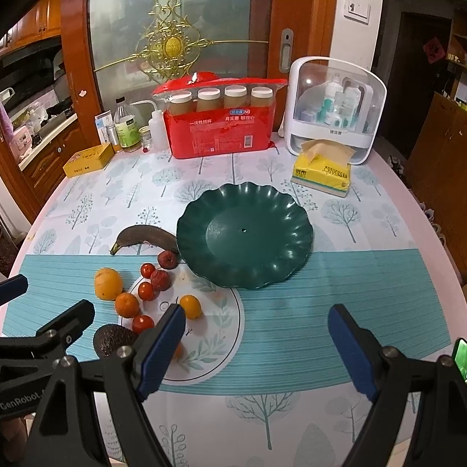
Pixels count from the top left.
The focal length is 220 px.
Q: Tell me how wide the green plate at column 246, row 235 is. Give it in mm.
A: Roughly 238 mm.
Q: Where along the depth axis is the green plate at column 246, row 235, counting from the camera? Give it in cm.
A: Roughly 39.4 cm.
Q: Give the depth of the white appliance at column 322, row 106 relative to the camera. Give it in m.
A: Roughly 0.505 m.
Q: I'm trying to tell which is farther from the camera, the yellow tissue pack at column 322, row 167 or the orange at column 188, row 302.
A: The yellow tissue pack.
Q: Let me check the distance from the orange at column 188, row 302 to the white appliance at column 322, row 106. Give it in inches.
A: Roughly 23.3 in.
